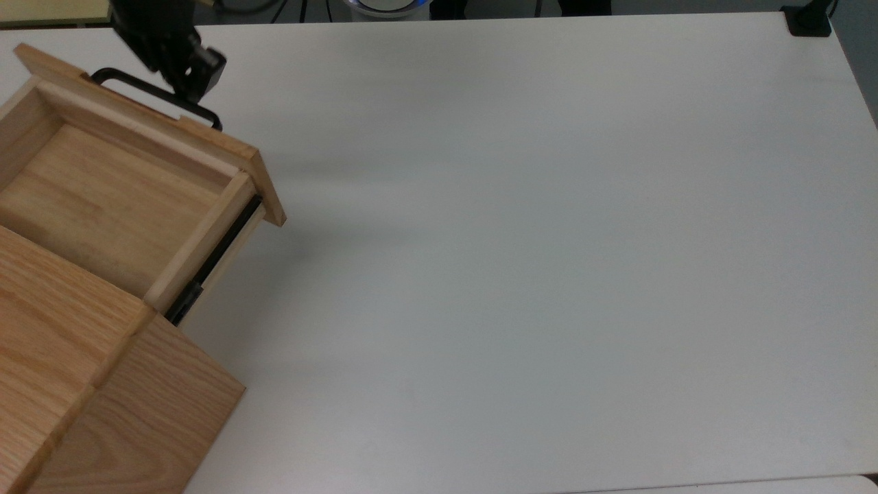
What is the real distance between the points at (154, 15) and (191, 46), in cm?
5.3
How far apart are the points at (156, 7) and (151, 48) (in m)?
0.08
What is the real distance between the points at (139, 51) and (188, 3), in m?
0.11
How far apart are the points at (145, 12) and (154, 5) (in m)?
0.01
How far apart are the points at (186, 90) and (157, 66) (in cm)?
4.0
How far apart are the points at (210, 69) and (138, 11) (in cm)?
8.3
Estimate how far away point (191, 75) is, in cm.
66.4
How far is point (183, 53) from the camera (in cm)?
60.7
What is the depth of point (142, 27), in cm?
56.7
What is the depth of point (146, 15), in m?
0.56
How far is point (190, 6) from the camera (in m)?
0.59
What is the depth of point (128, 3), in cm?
54.5
